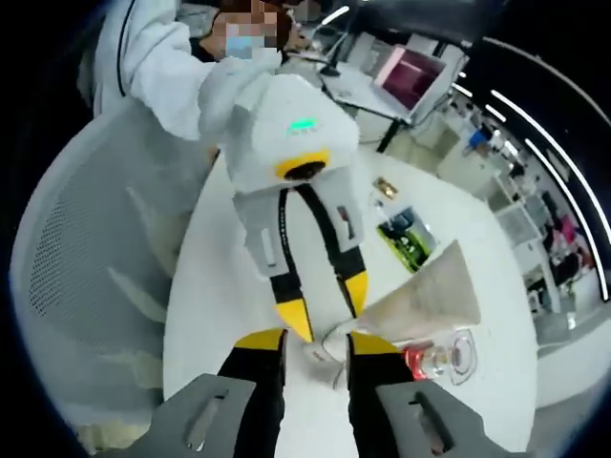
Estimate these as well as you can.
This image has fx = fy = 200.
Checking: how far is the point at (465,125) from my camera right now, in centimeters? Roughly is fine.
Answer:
approx. 201cm
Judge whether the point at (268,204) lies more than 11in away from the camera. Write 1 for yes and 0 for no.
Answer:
0
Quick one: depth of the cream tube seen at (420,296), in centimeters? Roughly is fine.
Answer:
approx. 13cm
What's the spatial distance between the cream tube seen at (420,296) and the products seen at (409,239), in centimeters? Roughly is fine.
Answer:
approx. 27cm
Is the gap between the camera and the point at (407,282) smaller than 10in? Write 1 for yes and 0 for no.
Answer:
1
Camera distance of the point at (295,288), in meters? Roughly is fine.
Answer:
approx. 0.15m
